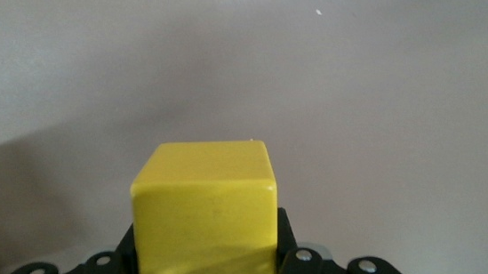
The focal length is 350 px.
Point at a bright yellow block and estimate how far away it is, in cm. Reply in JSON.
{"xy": [204, 196], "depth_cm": 11.5}
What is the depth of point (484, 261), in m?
0.479
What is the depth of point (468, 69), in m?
0.398
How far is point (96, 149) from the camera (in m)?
0.438
